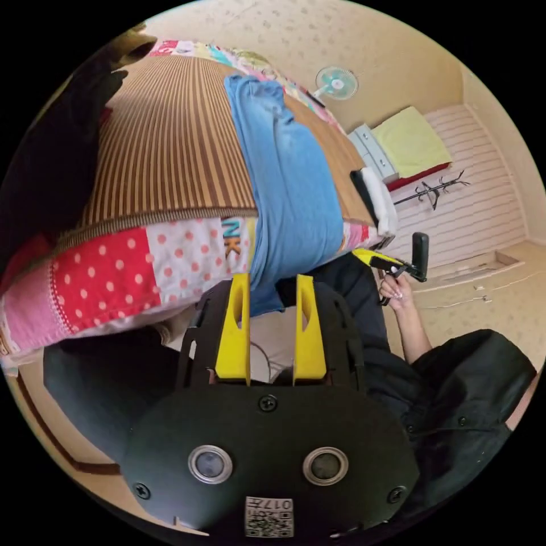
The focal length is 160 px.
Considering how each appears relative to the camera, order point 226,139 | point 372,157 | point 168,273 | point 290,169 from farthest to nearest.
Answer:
point 372,157, point 290,169, point 226,139, point 168,273

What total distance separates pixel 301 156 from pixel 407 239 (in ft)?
9.480

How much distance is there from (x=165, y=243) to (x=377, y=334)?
571 millimetres

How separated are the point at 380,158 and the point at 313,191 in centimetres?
241.6

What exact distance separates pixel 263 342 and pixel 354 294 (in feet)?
2.246

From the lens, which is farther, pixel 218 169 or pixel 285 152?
pixel 285 152

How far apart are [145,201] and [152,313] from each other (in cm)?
13.6

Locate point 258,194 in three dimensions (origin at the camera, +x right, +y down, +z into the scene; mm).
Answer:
(-26, -131, 225)

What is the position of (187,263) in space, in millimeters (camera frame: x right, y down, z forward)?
(-101, -20, 170)

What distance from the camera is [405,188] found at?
1.819m

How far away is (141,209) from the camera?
126mm

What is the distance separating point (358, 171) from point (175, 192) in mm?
928

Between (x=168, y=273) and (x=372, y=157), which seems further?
(x=372, y=157)

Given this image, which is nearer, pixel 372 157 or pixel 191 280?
pixel 191 280

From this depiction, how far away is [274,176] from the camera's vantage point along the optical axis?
0.259 meters

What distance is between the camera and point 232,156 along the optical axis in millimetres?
215

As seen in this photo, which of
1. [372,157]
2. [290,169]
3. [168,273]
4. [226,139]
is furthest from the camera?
[372,157]

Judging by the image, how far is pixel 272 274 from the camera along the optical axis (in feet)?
0.919

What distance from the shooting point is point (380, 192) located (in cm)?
67.6

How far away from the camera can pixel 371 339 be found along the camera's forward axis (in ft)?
1.413

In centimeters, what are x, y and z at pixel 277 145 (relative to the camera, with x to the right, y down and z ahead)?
(0.4, -30.4, 29.0)

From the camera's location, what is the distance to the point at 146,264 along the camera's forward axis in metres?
0.135

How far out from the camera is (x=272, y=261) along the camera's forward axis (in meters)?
0.258
